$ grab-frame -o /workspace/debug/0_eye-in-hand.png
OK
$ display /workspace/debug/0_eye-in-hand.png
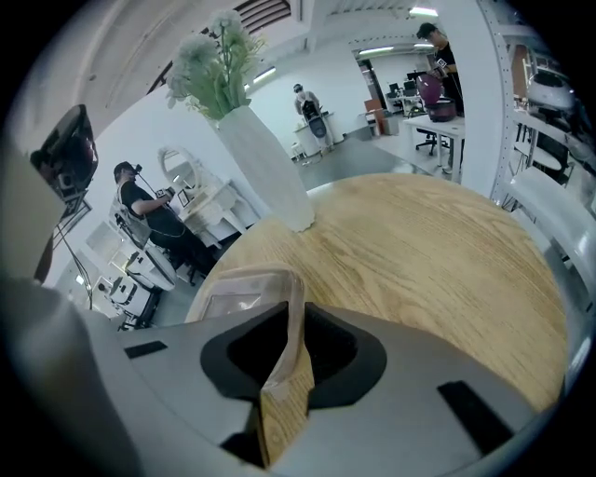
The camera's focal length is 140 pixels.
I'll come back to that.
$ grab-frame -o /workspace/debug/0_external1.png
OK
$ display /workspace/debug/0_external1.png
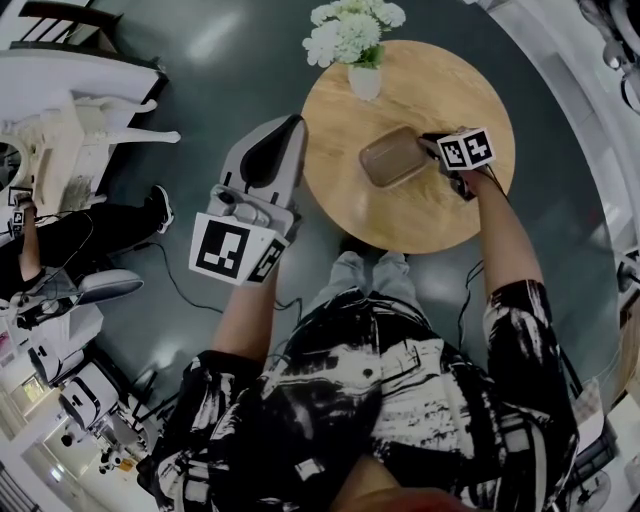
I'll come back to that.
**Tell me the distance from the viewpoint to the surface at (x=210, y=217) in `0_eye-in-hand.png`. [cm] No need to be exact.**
roughly 127 cm

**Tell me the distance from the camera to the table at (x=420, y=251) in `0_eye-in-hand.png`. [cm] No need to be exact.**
roughly 13 cm

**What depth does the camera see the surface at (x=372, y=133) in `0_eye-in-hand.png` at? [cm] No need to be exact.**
roughly 286 cm

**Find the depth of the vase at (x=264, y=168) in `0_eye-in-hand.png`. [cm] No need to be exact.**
roughly 18 cm

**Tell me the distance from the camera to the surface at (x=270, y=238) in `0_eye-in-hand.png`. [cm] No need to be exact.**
roughly 29 cm

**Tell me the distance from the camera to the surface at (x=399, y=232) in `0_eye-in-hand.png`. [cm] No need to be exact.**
roughly 16 cm

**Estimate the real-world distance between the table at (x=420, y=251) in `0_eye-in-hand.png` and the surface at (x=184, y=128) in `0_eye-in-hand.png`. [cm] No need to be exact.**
roughly 195 cm

